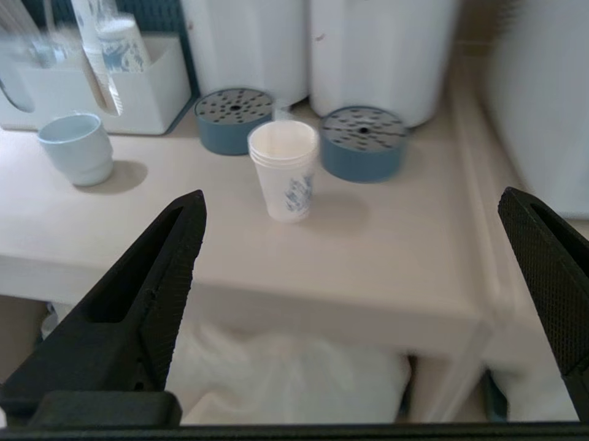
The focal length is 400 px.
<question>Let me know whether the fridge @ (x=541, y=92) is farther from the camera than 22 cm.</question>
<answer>yes</answer>
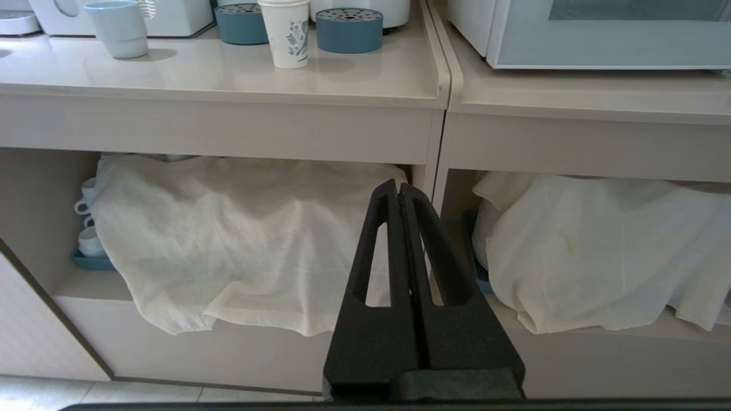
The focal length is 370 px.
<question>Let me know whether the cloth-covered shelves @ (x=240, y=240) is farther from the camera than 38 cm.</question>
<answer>yes</answer>
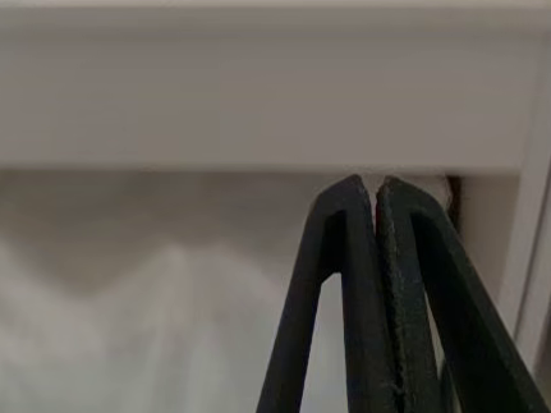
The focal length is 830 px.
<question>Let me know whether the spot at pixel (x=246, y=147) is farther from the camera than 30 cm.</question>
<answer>yes</answer>
